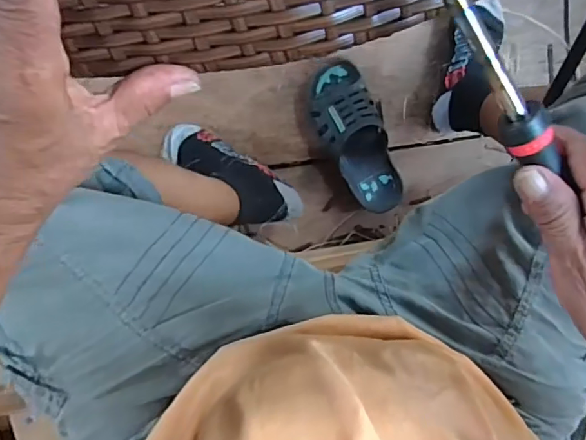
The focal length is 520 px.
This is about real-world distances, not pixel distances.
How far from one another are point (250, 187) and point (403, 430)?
44.9 cm

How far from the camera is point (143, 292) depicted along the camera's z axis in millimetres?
444

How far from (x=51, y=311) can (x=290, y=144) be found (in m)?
0.465

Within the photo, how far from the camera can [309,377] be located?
335 millimetres

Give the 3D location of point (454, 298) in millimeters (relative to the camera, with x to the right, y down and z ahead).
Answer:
(142, 68, 434)

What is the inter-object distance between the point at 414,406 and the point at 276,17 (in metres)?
0.241

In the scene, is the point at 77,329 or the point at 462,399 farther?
the point at 77,329

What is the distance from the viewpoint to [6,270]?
0.934 feet

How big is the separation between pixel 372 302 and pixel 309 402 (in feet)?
0.490

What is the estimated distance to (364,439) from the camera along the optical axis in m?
0.288

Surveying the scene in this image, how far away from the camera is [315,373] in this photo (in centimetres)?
33.6

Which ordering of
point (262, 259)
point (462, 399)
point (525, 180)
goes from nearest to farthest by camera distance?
point (525, 180)
point (462, 399)
point (262, 259)

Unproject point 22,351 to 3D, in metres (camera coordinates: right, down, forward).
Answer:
(-0.192, 0.095, 0.431)

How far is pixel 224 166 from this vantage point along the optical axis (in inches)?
28.35

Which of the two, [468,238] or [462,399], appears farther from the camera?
[468,238]

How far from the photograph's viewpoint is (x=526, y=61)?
781 mm

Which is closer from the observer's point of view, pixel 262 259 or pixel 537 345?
pixel 537 345

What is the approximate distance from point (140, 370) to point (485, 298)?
0.278 meters

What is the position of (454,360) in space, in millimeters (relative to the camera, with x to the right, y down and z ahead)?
(119, 102, 365)

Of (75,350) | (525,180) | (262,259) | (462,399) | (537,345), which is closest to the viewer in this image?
(525,180)

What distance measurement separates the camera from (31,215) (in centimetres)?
27.5

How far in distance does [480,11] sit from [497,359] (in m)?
0.581

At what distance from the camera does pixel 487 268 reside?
419mm
